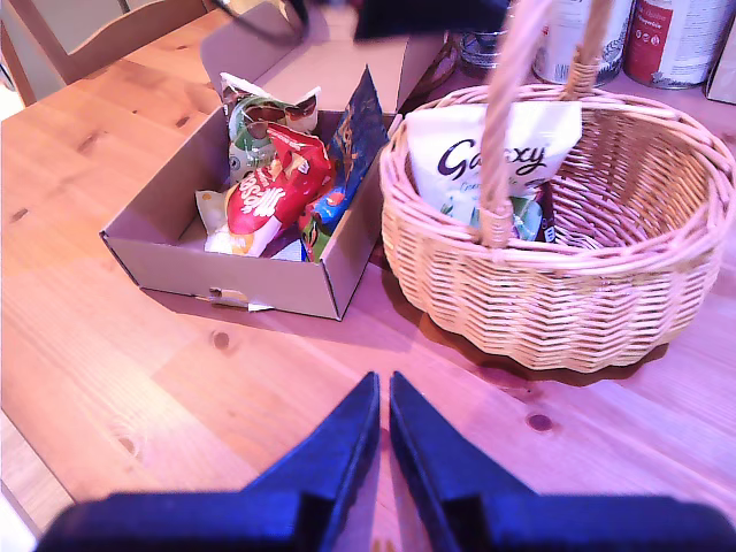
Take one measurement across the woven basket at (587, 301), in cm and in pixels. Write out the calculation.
Actual span ≈ 22.2 cm
Opposite edges: (451, 94), (689, 321)
Apparent span = √((689 − 451)² + (321 − 94)²) = 329 px
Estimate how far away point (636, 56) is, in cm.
57.7
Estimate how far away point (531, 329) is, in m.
0.319
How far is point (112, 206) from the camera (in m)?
0.571
